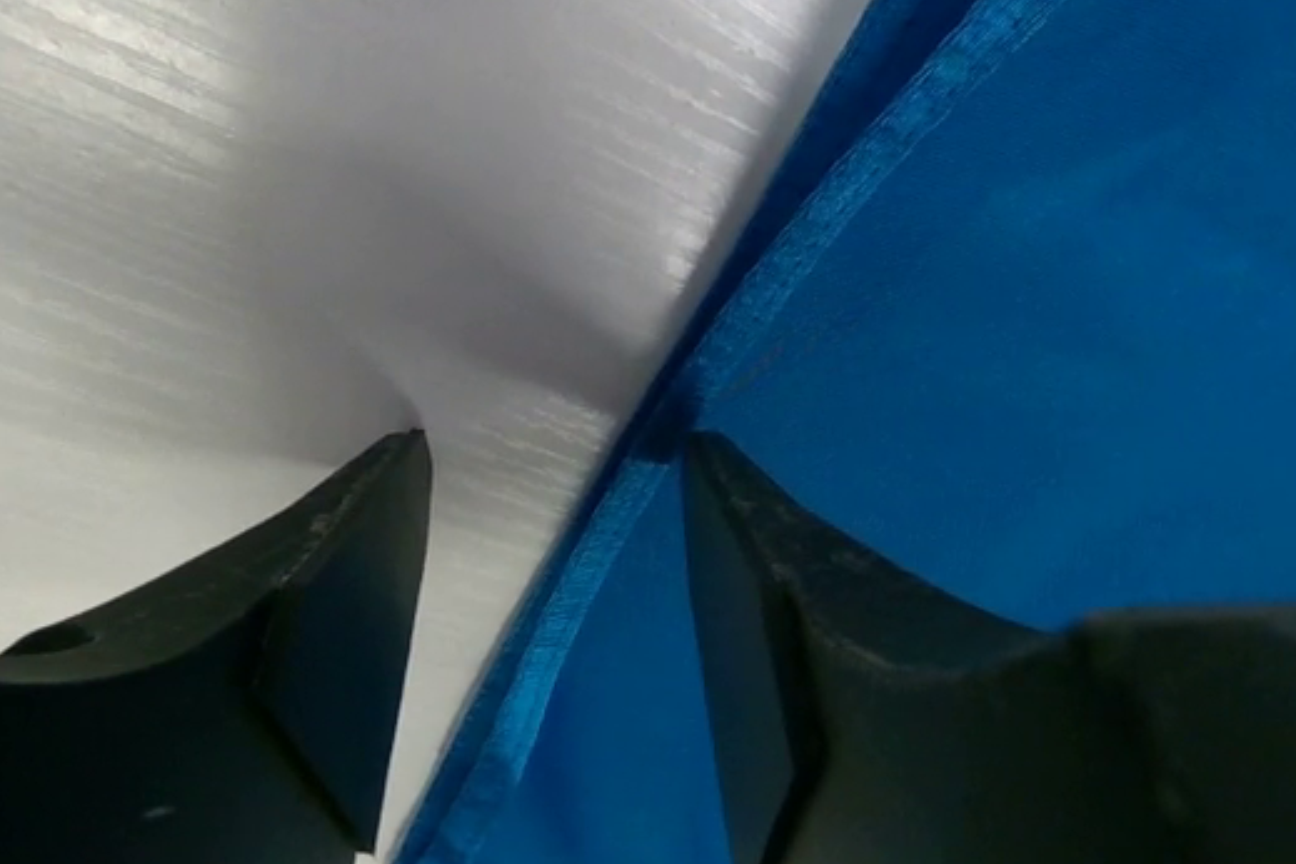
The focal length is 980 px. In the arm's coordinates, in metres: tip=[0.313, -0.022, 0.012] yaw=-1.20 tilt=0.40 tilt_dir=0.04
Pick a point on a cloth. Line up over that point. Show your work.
Cloth: at (1042, 315)
Where the gripper would land: (550, 432)
Gap right in the picture ≈ 0.078 m
Gap up in the picture ≈ 0.015 m
Picture right, in the arm's axes = (cos(yaw), sin(yaw)) = (cos(-1.20), sin(-1.20)) = (0.362, -0.932)
Picture up, in the arm's axes = (-sin(yaw), cos(yaw)) = (0.932, 0.362)
Move = gap right * picture right + gap up * picture up = 0.078 * (0.362, -0.932) + 0.015 * (0.932, 0.362) = (0.042, -0.067) m
Target = tip + move = (0.313, -0.022) + (0.042, -0.067) = (0.355, -0.089) m
Distance to move = sqrt(0.042^2 + (-0.067)^2) = 0.079 m
Already lined up (within 0.02 m)? 0.079 >= 0.02, so no
